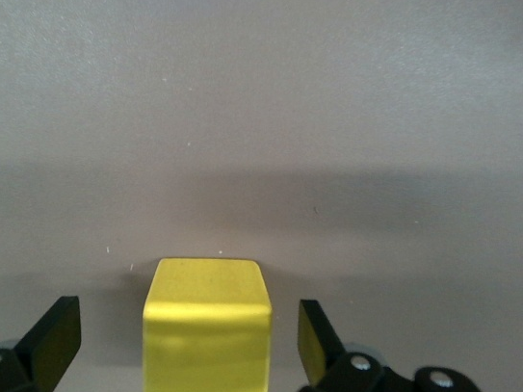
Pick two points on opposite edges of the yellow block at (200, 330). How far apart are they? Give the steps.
Real size ≈ 4.8 cm
Edge pixels: (143, 330), (270, 330)
Size in pixels = 270 − 143 = 127 px
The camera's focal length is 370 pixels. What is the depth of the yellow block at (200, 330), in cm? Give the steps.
Distance from the camera = focal length × real size / size in pixels = 370 × 4.8 / 127 = 14.0 cm
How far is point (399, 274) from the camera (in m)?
0.192
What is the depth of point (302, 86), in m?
0.177
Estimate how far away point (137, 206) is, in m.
0.184
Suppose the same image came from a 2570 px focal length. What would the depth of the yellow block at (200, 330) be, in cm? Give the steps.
Distance from the camera = focal length × real size / size in pixels = 2570 × 4.8 / 127 = 97.1 cm
